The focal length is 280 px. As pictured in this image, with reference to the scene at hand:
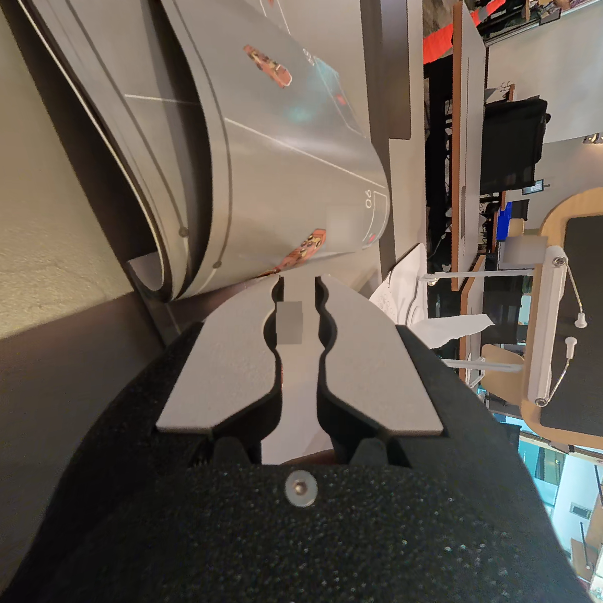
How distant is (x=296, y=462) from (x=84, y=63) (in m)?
0.229

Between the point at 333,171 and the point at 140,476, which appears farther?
the point at 333,171

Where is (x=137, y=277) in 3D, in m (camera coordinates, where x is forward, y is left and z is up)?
(0.108, 0.064, 0.010)

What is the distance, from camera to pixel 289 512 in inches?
1.86

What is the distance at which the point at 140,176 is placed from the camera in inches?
3.11

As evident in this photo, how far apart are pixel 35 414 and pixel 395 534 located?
0.116m

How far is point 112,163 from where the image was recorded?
104mm

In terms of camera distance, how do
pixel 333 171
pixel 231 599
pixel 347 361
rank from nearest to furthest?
pixel 231 599, pixel 347 361, pixel 333 171

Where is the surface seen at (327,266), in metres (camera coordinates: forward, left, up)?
(0.227, -0.022, 0.029)

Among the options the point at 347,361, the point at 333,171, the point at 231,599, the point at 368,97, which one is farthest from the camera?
the point at 368,97

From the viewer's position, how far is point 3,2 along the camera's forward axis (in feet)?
0.259

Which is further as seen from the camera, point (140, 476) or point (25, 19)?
point (25, 19)

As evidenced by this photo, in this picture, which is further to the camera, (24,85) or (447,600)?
(24,85)

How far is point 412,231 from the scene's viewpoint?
39.6cm

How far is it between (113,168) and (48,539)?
0.111 metres

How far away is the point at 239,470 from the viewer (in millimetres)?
52

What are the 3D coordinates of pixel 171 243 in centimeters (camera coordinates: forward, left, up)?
(8.6, 4.1, 1.8)

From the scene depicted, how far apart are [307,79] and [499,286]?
8.083 ft

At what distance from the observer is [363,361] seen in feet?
0.266

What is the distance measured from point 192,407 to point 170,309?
67mm

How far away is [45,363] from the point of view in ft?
0.310

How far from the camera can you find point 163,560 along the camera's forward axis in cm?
4.2

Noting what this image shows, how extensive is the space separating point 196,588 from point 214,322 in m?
0.066
